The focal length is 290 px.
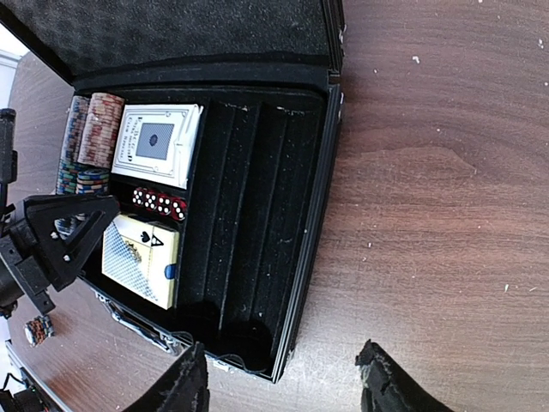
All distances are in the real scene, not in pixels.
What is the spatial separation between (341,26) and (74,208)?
0.226 metres

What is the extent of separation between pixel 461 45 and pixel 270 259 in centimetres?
21.4

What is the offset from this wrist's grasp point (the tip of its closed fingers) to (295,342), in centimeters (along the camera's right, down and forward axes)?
(1.1, 5.1, 11.4)

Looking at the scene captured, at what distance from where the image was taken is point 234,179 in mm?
214

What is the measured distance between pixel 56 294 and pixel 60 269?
25.1cm

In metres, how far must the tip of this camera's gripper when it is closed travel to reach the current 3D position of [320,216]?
0.105

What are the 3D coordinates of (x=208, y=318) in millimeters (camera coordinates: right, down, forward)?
(-57, 91, 218)

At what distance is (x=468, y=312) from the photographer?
0.535ft

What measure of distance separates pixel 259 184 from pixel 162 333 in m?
0.147

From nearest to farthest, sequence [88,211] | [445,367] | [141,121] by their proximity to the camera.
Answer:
1. [445,367]
2. [88,211]
3. [141,121]

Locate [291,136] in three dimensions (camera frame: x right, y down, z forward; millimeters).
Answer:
(9, -48, 200)

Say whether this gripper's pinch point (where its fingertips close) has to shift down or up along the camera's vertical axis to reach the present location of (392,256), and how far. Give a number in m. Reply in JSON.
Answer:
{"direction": "up", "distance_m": 0.020}

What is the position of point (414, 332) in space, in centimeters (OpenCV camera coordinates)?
(9.6, 9.0, 17.7)

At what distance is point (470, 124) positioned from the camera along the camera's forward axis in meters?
0.163

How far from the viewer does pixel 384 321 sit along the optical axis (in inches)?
7.26

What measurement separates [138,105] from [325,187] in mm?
182

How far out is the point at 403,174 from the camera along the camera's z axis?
18.1cm

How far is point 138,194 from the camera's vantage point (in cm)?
23.3

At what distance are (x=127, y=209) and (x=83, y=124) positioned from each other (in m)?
0.105

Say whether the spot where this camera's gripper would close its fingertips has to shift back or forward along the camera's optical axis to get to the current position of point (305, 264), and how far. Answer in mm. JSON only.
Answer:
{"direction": "forward", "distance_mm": 80}

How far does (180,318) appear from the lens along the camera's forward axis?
215 millimetres

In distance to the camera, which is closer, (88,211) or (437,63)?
(437,63)

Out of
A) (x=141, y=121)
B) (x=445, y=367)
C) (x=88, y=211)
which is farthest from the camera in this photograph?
(x=141, y=121)

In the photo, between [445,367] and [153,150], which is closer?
[445,367]

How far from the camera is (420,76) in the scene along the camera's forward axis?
6.87 inches

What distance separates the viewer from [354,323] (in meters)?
0.192

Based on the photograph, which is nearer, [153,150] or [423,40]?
[423,40]
